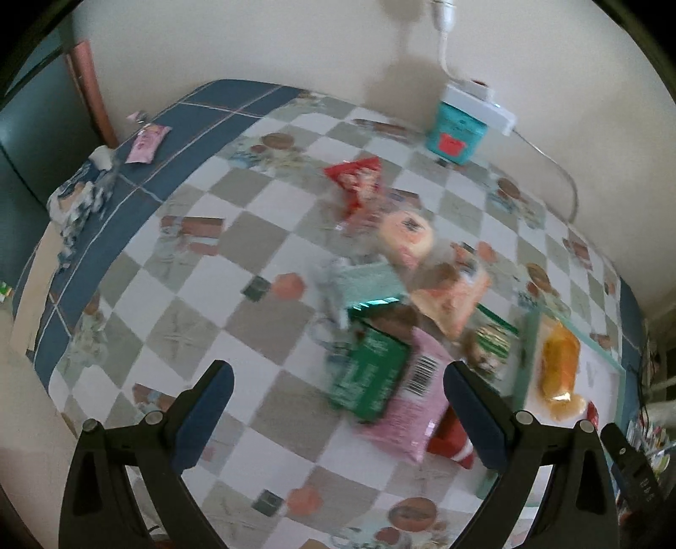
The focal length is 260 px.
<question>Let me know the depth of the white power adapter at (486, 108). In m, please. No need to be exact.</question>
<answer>0.26 m.</answer>
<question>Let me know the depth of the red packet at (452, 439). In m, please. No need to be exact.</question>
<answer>0.18 m.</answer>
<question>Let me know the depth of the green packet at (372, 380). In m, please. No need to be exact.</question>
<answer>0.20 m.</answer>
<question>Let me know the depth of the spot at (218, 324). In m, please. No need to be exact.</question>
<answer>0.22 m.</answer>
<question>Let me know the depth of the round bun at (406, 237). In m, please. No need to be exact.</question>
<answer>0.23 m.</answer>
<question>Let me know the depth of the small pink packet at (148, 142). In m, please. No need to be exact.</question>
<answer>0.29 m.</answer>
